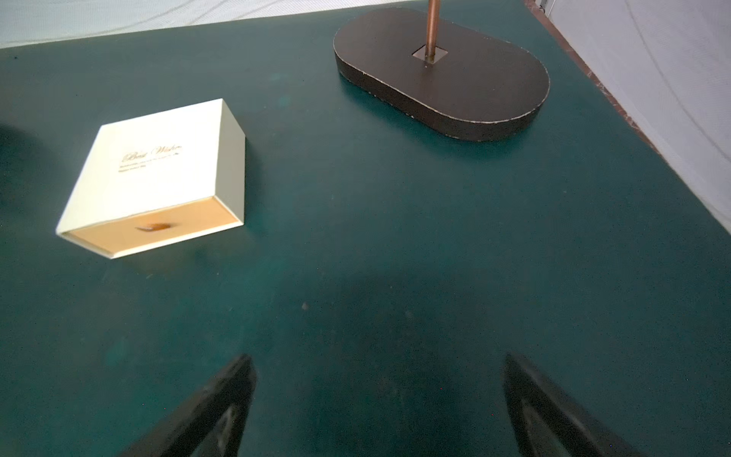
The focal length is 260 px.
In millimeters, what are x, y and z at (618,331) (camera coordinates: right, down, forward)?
(144, 57, 147)

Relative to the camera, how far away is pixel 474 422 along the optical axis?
0.13 metres

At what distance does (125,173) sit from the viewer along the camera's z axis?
17.7 centimetres

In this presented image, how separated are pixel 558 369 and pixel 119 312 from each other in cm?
26.9

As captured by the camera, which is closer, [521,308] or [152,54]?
[521,308]

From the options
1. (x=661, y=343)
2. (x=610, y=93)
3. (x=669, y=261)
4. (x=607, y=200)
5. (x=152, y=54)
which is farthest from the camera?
(x=152, y=54)

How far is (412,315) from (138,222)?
0.18 m

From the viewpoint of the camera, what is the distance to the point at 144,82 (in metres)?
0.30

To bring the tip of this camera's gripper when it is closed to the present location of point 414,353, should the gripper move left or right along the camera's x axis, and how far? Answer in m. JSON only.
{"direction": "right", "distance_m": 0.022}

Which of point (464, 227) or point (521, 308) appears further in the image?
point (464, 227)

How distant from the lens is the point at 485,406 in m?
0.13

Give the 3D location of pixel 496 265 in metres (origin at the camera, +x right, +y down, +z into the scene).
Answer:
(0.086, 0.025, 0.170)

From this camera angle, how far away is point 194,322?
0.16 meters

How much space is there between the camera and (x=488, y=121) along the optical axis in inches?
8.30

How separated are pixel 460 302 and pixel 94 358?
0.737ft

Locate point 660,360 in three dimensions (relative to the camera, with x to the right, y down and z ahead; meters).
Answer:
(0.160, 0.069, 0.139)

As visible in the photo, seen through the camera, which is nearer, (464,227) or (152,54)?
(464,227)

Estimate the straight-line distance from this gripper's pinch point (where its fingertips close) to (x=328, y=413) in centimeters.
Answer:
6.4

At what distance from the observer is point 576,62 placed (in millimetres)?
283

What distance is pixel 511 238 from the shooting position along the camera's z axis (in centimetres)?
17.9

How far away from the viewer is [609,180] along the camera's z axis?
199 mm

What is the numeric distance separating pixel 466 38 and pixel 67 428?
0.42 meters

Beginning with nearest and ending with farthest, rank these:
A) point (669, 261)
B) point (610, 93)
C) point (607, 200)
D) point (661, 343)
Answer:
point (661, 343) → point (669, 261) → point (607, 200) → point (610, 93)

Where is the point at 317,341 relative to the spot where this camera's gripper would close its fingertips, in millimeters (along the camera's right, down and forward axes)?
(-34, 13, 59)

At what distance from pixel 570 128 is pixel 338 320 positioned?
0.25 meters

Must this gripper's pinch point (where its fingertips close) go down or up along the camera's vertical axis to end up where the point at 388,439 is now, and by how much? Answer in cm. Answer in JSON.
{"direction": "down", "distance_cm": 4.9}

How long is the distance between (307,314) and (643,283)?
0.691 ft
